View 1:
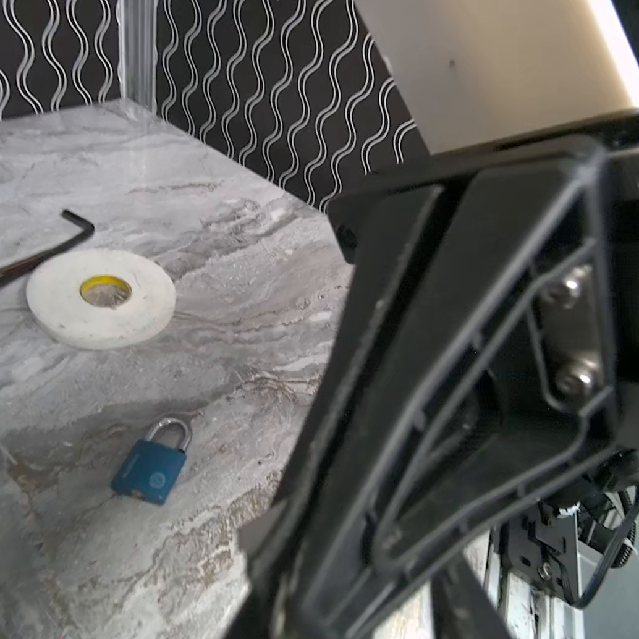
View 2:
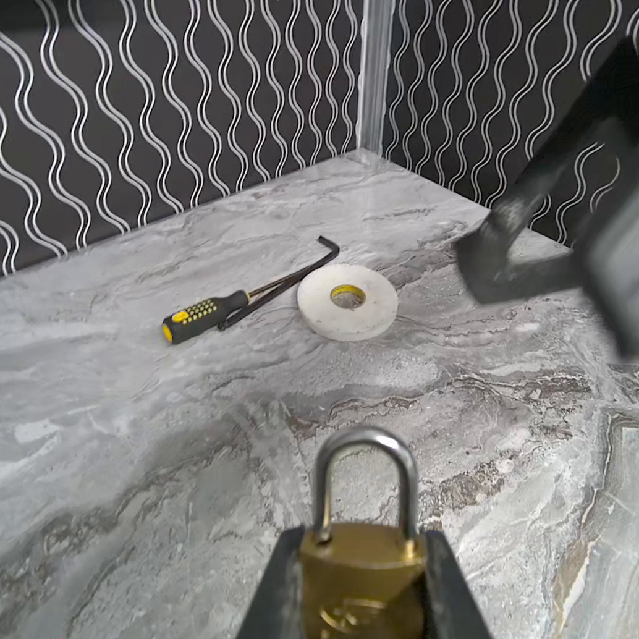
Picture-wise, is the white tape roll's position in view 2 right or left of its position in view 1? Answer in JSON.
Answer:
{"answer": "right"}
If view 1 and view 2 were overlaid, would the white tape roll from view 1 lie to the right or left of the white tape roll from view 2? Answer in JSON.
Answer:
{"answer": "left"}
